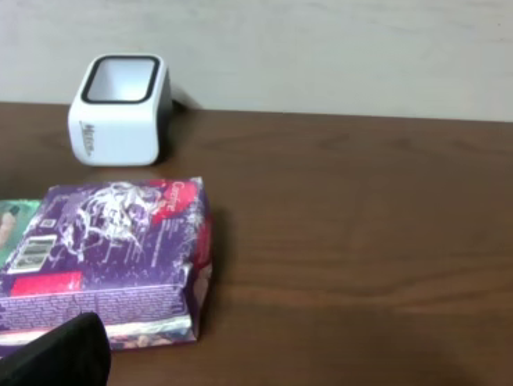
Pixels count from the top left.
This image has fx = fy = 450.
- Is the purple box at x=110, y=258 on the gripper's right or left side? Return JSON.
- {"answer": "left"}
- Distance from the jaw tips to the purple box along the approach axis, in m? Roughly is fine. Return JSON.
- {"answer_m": 0.15}
